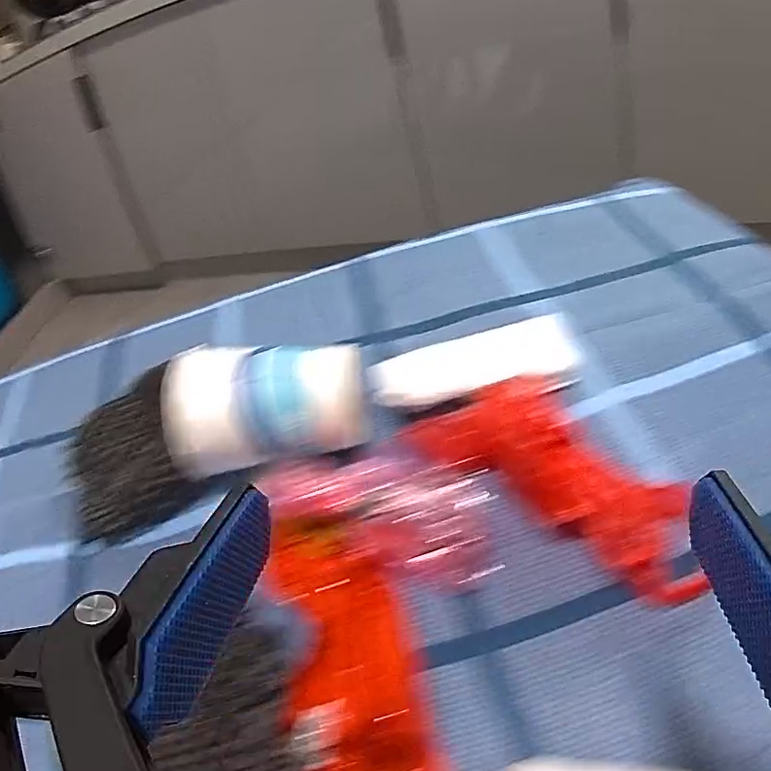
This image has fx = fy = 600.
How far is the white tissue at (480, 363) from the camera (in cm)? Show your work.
Real size ≈ 11.7 cm
Edges: (370, 384), (577, 346)
Size in pixels = √((577 − 370)² + (384 − 346)²) = 210 px
Distance = focal length × real size / size in pixels = 600 × 11.7 / 210 = 33.4 cm
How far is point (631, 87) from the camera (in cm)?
109.2
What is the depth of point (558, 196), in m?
1.266
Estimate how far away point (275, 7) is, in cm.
106.5
